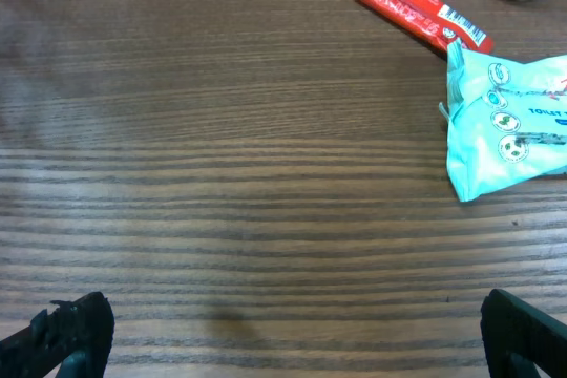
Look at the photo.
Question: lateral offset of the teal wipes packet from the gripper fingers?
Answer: 12.3 centimeters right

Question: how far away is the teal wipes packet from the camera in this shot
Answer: 17.3 centimeters

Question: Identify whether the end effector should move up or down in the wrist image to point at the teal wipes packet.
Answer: Up

